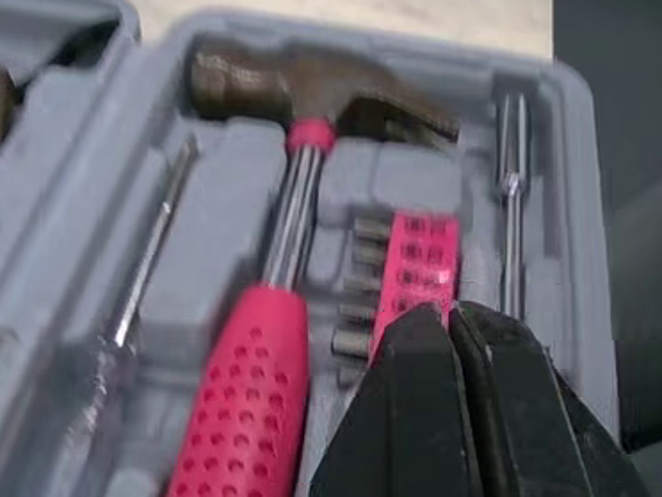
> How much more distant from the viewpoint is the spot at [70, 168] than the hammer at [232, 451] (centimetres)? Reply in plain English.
The spot at [70, 168] sits 4.2 centimetres further back.
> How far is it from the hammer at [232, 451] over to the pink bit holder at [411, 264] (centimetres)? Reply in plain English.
~5.3 centimetres
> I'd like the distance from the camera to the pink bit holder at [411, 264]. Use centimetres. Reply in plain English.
About 14.8 centimetres.
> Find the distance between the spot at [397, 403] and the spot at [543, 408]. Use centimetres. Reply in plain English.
Looks like 1.4 centimetres.
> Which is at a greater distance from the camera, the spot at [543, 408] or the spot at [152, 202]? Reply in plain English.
The spot at [152, 202] is the farther one.
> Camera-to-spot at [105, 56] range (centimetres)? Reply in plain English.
19.1 centimetres or so.
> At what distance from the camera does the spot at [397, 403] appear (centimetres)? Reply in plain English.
It's about 6.8 centimetres away.
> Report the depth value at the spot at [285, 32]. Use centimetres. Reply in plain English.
19.5 centimetres from the camera.
